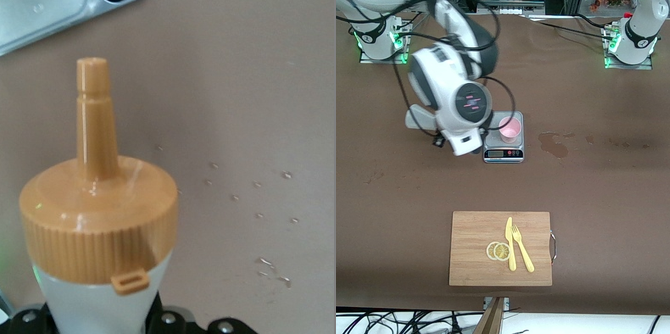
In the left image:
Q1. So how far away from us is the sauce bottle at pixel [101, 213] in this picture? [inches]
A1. 3.7 in.

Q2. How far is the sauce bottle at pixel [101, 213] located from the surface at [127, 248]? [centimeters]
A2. 1.2 cm.

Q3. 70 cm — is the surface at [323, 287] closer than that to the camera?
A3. Yes.

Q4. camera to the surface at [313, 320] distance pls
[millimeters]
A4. 528 mm.

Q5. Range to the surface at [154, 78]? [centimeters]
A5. 36.3 cm.

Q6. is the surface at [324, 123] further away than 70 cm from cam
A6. No.

